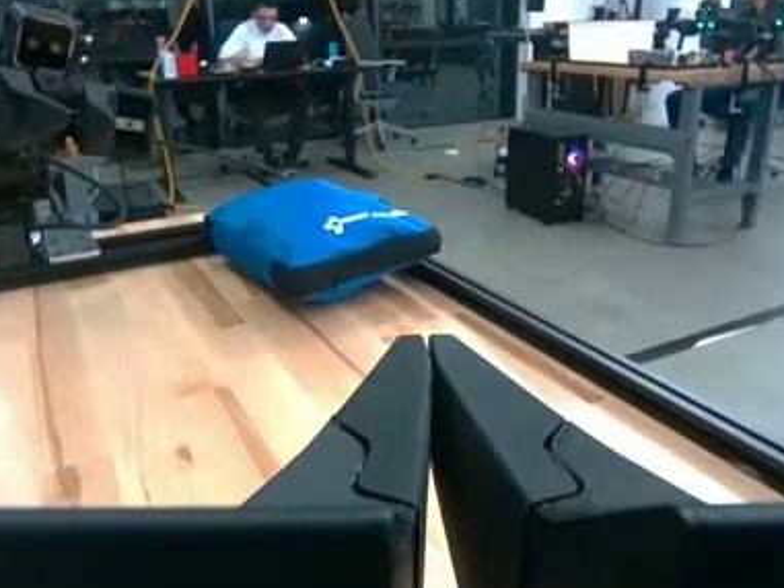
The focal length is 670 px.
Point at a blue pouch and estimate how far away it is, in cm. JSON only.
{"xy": [311, 235], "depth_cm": 60.3}
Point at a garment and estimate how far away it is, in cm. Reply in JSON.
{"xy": [247, 40], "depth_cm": 459.7}
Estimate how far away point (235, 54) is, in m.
4.55
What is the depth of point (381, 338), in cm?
56.2
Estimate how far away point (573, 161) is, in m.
3.68
